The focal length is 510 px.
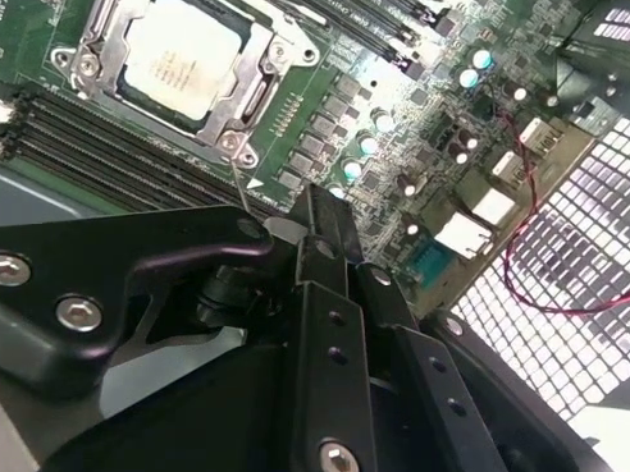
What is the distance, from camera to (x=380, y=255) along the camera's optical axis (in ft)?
0.920

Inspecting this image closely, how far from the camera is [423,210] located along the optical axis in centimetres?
26.5

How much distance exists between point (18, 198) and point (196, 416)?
0.695ft

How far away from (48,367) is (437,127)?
21.8 cm

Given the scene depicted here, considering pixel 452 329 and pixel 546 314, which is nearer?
pixel 452 329

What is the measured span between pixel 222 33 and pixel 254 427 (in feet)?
0.608

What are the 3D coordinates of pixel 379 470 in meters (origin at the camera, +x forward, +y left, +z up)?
(0.074, -0.009, -0.034)

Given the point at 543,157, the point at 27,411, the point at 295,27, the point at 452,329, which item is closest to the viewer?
the point at 27,411

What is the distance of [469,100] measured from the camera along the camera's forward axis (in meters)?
0.243

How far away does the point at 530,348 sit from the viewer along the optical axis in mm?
197

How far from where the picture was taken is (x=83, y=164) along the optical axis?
242 millimetres

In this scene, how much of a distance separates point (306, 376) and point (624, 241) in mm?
155

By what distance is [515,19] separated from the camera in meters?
0.227

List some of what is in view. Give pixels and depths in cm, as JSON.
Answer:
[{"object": "motherboard", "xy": [391, 131], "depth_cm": 24.7}, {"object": "cpu", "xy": [179, 63], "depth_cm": 21.8}]

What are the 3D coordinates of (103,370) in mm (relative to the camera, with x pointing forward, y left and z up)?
(70, 30, -19)

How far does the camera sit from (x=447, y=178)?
26.1cm

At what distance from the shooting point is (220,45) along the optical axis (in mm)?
216

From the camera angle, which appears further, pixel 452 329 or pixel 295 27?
pixel 295 27
